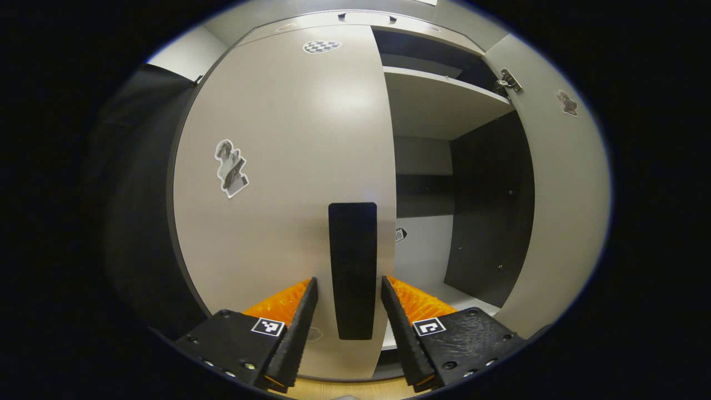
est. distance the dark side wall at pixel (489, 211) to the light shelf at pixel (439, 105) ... 24.9 cm.
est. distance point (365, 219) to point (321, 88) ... 15.4 cm.
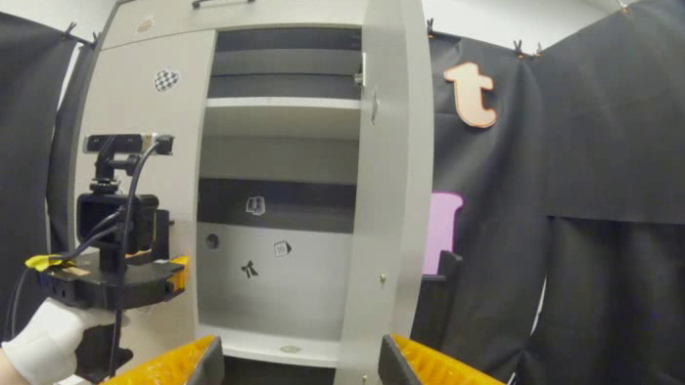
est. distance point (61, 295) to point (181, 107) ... 35.0 cm.
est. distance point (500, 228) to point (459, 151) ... 32.6 cm.
